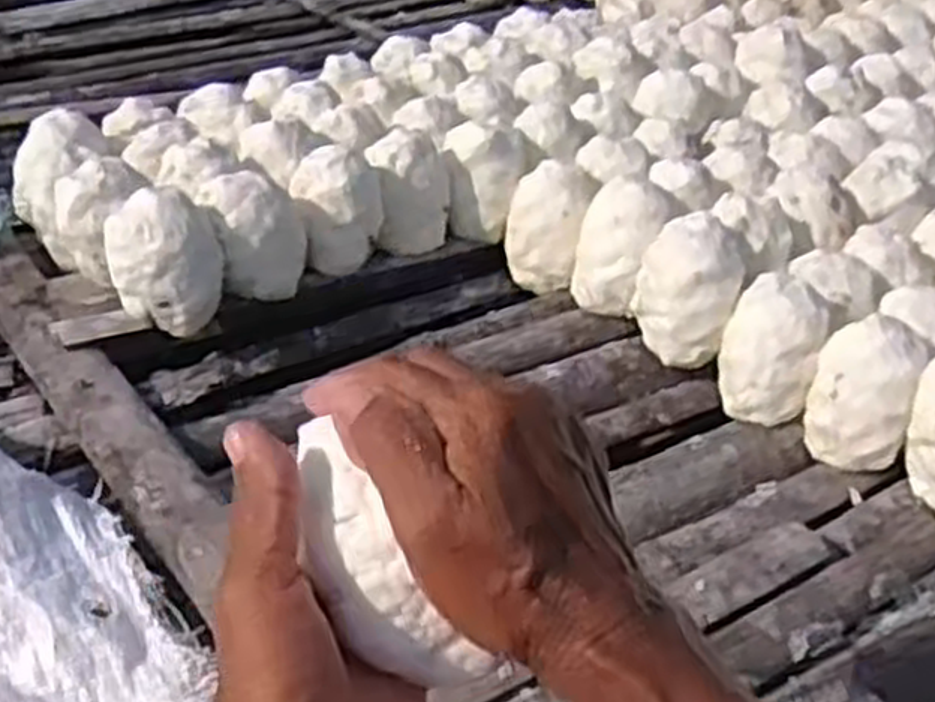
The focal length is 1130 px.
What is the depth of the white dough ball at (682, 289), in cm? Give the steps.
Edges: (714, 215), (659, 360)
Real size ≈ 12.6 cm
Size in pixels = √((714 - 659)² + (360 - 215)²) = 155 px
Depth = focal length × real size / size in pixels = 1130 × 12.6 / 155 = 91.9 cm
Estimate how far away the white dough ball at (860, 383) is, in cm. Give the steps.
Edges: (889, 316), (837, 469)
Real size ≈ 12.1 cm
Size in pixels = √((889 - 837)² + (469 - 316)²) = 162 px
Depth = focal length × real size / size in pixels = 1130 × 12.1 / 162 = 84.4 cm
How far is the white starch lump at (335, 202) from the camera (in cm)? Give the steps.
Edges: (335, 144), (335, 276)
Real size ≈ 11.3 cm
Size in pixels = 276 - 144 = 132 px
Depth = focal length × real size / size in pixels = 1130 × 11.3 / 132 = 96.7 cm
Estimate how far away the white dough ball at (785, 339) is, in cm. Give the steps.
Edges: (800, 279), (742, 421)
Real size ≈ 12.0 cm
Size in pixels = √((800 - 742)² + (421 - 279)²) = 153 px
Depth = focal length × real size / size in pixels = 1130 × 12.0 / 153 = 88.6 cm
